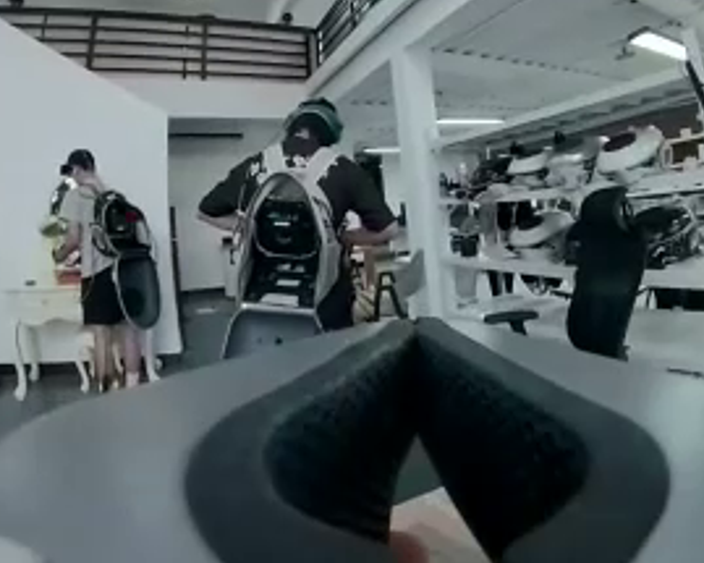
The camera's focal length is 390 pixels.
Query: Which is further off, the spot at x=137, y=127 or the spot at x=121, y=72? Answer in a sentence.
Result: Ranking the spot at x=137, y=127 and the spot at x=121, y=72 by depth, the farther comes out as the spot at x=121, y=72.
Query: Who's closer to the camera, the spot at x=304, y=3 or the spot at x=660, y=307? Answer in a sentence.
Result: The nearer to the camera, of the spot at x=304, y=3 and the spot at x=660, y=307, is the spot at x=660, y=307.
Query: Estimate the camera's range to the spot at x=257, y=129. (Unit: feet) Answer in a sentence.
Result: The z-distance from the camera to the spot at x=257, y=129 is 18ft.
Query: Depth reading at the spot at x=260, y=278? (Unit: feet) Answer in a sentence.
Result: Seen from the camera, the spot at x=260, y=278 lies at a depth of 5ft.
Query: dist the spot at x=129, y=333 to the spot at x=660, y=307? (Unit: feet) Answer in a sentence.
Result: As the crow flies, the spot at x=129, y=333 to the spot at x=660, y=307 is 11ft.
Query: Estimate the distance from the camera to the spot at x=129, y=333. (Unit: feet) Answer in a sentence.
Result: The distance between the camera and the spot at x=129, y=333 comes out to 9ft.
